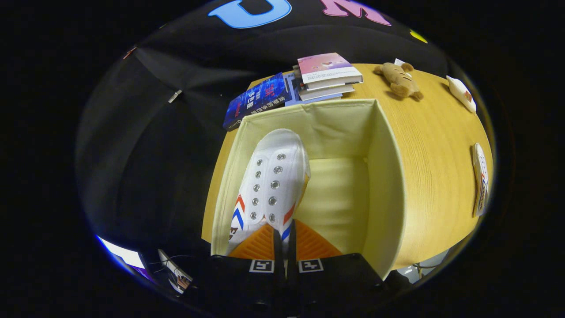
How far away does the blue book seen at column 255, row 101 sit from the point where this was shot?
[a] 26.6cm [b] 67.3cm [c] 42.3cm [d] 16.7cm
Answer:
[c] 42.3cm
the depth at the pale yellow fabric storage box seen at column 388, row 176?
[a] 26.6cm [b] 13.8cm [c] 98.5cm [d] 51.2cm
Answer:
[b] 13.8cm
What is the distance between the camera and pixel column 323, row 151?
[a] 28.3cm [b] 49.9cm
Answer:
[a] 28.3cm
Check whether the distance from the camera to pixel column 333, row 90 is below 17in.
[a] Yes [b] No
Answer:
[a] Yes
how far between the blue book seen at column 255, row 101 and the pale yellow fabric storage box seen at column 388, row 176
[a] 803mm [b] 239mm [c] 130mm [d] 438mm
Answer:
[d] 438mm
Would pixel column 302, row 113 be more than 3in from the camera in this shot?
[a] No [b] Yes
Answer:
[b] Yes
